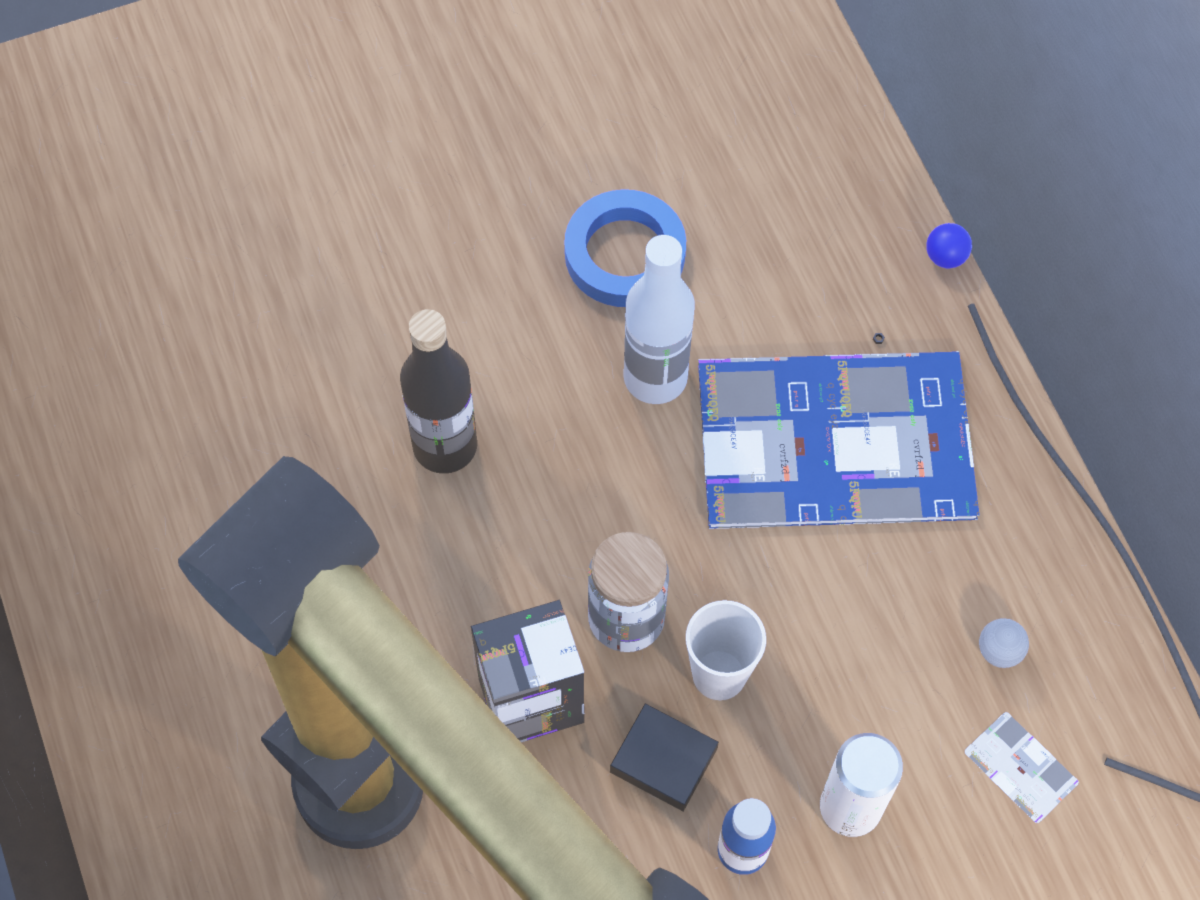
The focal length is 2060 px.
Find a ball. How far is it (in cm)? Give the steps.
Pixel: (1004, 643)
Edges: (986, 625), (1021, 660)
Size in pixels = √((1021 − 986)² + (660 − 625)²) = 49 px
Real size ≈ 4.2 cm
Distance = focal length × real size / size in pixels = 2060 × 4.2 / 49 = 176.6 cm
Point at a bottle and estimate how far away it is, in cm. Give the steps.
Pixel: (746, 837)
Edges: (721, 828), (771, 844)
Size in pixels = √((771 − 721)² + (844 − 828)²) = 52 px
Real size ≈ 4.2 cm
Distance = focal length × real size / size in pixels = 2060 × 4.2 / 52 = 166.4 cm
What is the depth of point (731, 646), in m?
1.80
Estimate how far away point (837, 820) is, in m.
1.71
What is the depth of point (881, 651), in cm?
181.5
